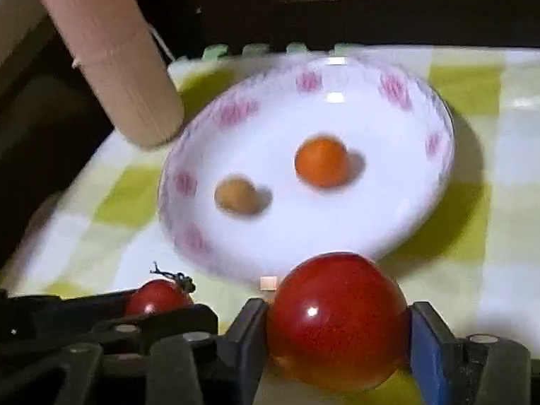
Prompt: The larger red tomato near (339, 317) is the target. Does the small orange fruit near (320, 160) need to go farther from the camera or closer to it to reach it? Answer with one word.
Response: closer

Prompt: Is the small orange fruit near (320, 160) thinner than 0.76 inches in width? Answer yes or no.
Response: no

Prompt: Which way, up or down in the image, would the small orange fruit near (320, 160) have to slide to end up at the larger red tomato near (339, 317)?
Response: down

